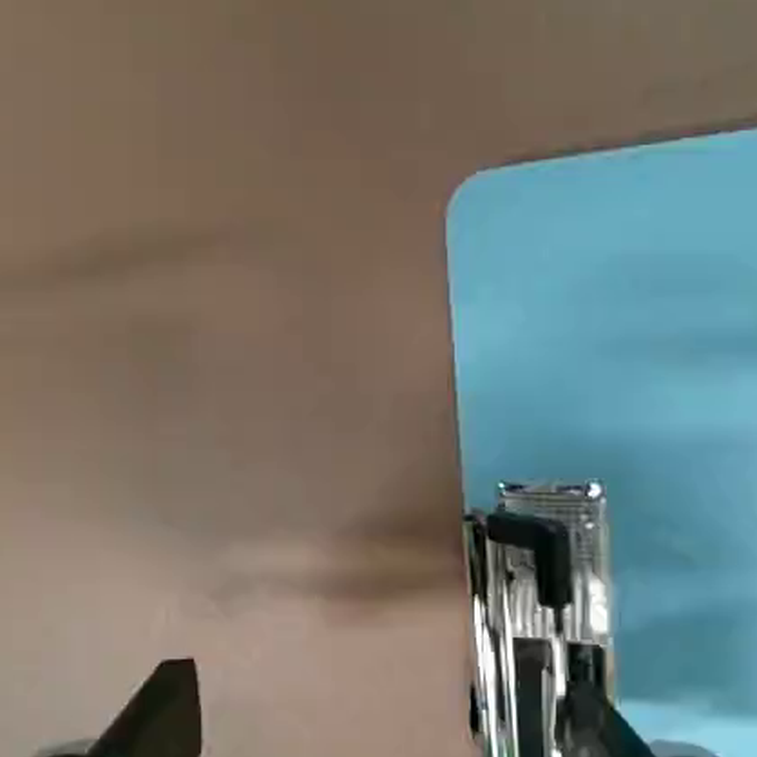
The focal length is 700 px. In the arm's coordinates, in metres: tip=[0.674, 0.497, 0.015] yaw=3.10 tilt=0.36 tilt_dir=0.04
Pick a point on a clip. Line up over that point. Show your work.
Clip: at (547, 620)
Spot straight below the gripper: (398, 650)
Error right in the picture: about 0.036 m
Error up in the picture: about 0.016 m
Picture right, in the arm's axes = (cos(yaw), sin(yaw)) = (cos(3.10), sin(3.10)) = (-0.999, 0.042)
Picture up, in the arm's axes = (-sin(yaw), cos(yaw)) = (-0.042, -0.999)
Move = error right * picture right + error up * picture up = 0.036 * (-0.999, 0.042) + 0.016 * (-0.042, -0.999) = (-0.037, -0.014) m
Goal = tip + move = (0.674, 0.497) + (-0.037, -0.014) = (0.637, 0.483) m
Distance to move = sqrt((-0.037)^2 + (-0.014)^2) = 0.040 m
Lined up already (within 0.02 m)? 0.040 >= 0.02, so no
